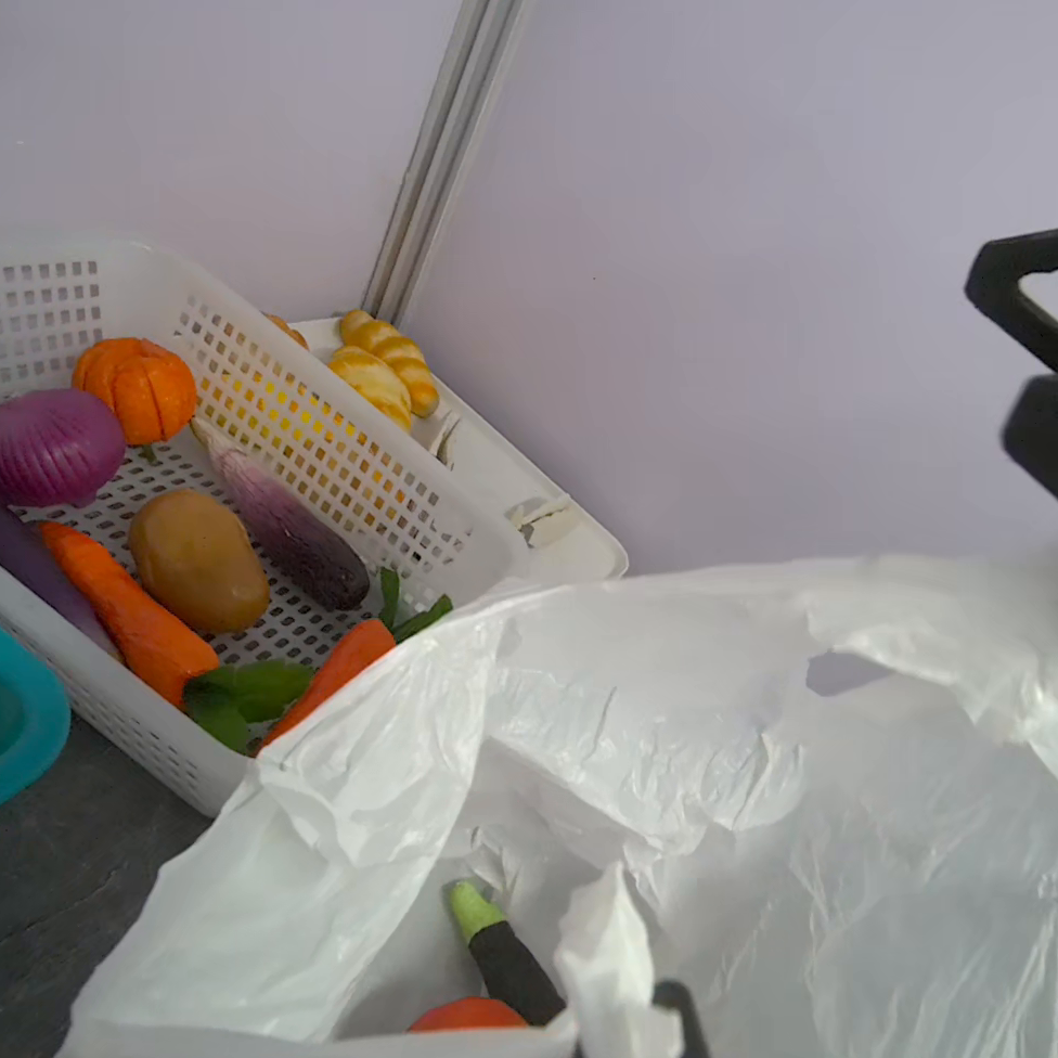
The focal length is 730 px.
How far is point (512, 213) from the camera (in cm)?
69.8
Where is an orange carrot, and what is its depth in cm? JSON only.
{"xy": [166, 650], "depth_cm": 38.5}
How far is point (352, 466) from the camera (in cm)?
51.5
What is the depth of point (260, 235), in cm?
61.8
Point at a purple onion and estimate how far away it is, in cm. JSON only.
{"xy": [42, 443], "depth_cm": 39.9}
